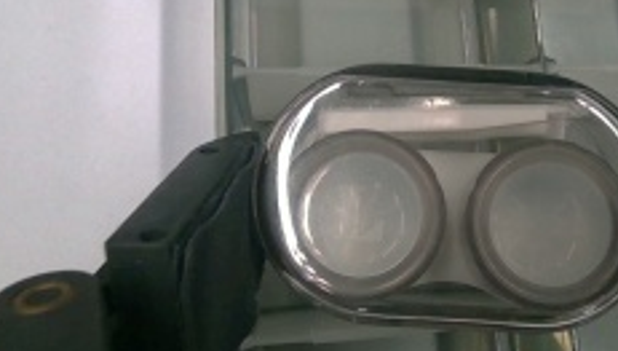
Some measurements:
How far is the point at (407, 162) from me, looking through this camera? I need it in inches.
3.1 inches
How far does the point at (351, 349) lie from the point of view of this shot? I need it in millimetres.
146 millimetres
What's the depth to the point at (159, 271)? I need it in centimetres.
6.6 centimetres
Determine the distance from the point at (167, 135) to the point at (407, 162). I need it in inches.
3.4 inches
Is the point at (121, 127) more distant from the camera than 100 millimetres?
yep
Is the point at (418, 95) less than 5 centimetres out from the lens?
nope
